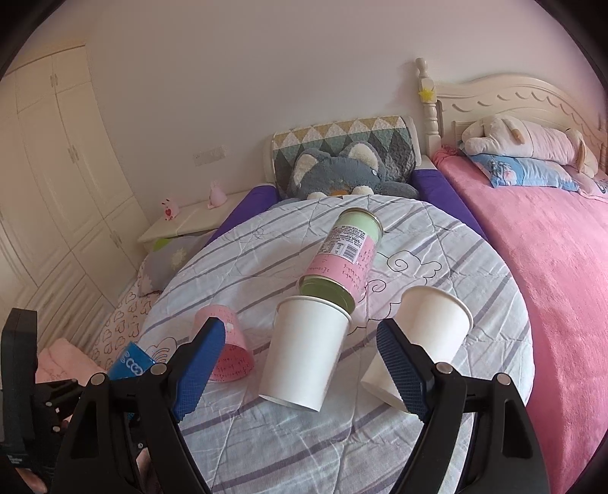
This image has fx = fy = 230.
Operator: am i right that the spot at column 124, row 230 is further from camera than the pink cup at column 237, row 360
Answer yes or no.
Robot: yes
Operator: The pink-green canister at column 344, row 256 or the spot at column 415, row 193: which one is nearer the camera?
Robot: Closer: the pink-green canister at column 344, row 256
Operator: What's the camera's distance to the spot at column 494, row 304?
Robot: Around 19.1 cm.
Operator: Tell me: the spot at column 246, row 439 or the spot at column 420, row 97, which is nearer the camera?
Robot: Closer: the spot at column 246, row 439
Operator: Tell me the distance from the camera to the spot at column 468, row 274.
Robot: It's 23.7 cm away.
Operator: Give me the range from the camera to the spot at column 423, row 304.
Robot: Around 15.9 cm.
Operator: Compute the norm of the vector from the pink cup at column 237, row 360 to the pink-green canister at column 344, row 256.
Robot: About 14.9 cm apart.
